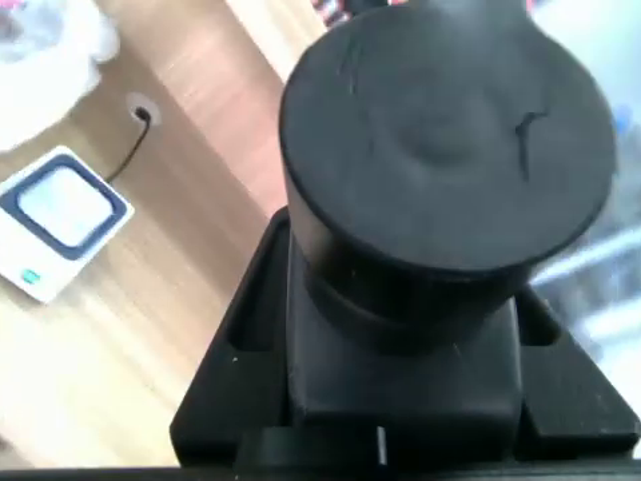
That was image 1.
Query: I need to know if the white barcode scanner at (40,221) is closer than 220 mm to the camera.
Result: No
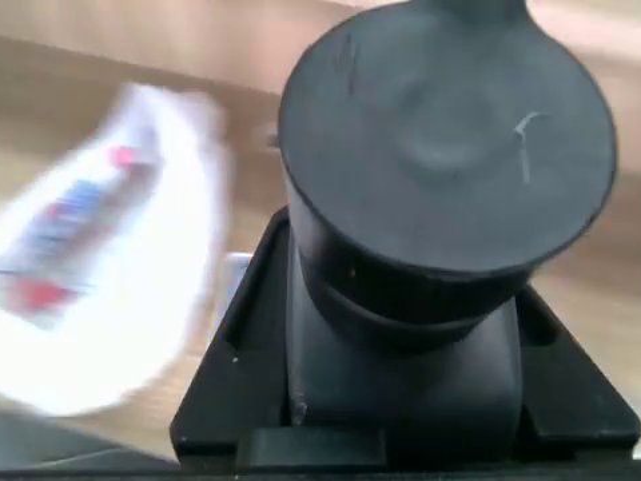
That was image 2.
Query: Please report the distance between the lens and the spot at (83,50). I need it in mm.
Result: 587 mm
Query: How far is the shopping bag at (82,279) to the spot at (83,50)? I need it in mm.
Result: 333 mm
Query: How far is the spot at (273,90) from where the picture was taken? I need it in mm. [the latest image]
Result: 572 mm
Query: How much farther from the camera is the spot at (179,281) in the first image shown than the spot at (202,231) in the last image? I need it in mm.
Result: 86 mm
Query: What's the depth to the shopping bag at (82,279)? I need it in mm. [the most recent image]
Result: 450 mm
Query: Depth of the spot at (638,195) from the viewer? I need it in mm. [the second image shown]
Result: 564 mm
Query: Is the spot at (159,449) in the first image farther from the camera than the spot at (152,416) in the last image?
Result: Yes
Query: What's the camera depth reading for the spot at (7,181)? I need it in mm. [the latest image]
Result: 505 mm
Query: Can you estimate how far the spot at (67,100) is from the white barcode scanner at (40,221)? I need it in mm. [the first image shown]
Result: 174 mm
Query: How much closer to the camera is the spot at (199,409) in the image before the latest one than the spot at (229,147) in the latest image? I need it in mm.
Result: 495 mm
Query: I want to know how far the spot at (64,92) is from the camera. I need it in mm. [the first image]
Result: 516 mm
